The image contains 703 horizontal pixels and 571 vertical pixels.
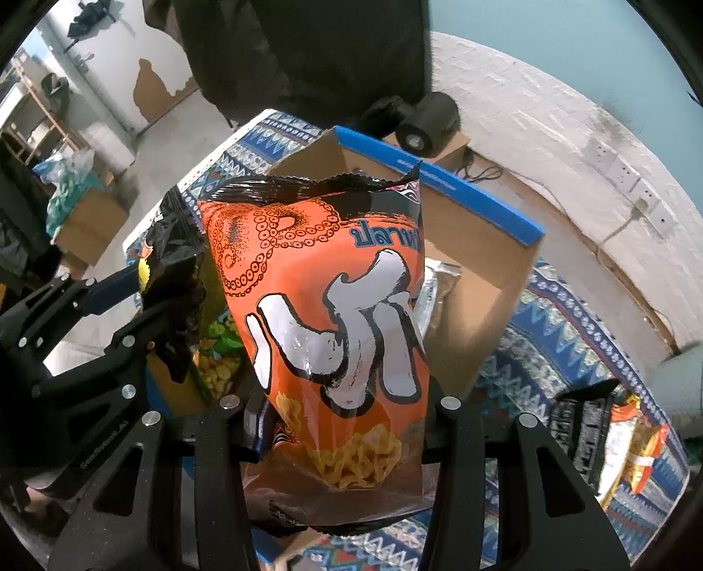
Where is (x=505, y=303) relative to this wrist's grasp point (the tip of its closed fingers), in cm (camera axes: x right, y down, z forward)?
(12.4, -2.2, 4.8)

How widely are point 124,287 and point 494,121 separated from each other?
888 millimetres

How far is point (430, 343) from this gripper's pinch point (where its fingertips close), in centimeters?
15.1

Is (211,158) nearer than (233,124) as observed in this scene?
Yes

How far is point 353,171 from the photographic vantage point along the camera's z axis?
0.961 ft

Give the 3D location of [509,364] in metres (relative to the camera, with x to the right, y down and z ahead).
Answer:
(0.160, 0.076, 0.212)

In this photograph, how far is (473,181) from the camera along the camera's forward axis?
0.747m

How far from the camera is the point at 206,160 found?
42.9 centimetres

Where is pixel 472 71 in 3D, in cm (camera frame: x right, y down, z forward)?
(36.7, -58.8, 50.6)

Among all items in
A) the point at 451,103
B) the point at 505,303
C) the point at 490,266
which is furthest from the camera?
the point at 451,103

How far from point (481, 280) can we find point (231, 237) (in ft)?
0.848

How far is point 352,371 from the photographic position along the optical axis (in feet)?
0.225

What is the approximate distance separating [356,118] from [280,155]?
1.138 feet

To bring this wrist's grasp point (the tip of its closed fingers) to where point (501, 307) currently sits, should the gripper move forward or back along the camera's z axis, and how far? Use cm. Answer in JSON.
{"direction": "forward", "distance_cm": 5.9}

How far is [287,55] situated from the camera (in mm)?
365

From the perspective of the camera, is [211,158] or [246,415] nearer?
[246,415]

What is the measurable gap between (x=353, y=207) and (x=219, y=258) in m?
0.049

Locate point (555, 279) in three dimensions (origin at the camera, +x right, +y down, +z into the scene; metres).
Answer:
(0.235, -0.005, 0.228)

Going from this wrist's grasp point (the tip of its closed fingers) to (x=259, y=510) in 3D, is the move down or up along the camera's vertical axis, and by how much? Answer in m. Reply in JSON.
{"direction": "down", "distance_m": 0.046}

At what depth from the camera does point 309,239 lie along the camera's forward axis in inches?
3.15

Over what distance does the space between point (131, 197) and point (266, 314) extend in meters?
1.666

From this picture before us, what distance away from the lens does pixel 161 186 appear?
3.647 ft

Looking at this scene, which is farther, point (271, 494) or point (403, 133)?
point (403, 133)

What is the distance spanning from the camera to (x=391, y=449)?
0.066 metres

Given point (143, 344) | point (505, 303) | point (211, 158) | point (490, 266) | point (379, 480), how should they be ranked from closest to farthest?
point (379, 480)
point (143, 344)
point (505, 303)
point (490, 266)
point (211, 158)

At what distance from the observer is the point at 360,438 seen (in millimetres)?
66

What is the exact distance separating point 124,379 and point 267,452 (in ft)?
0.246
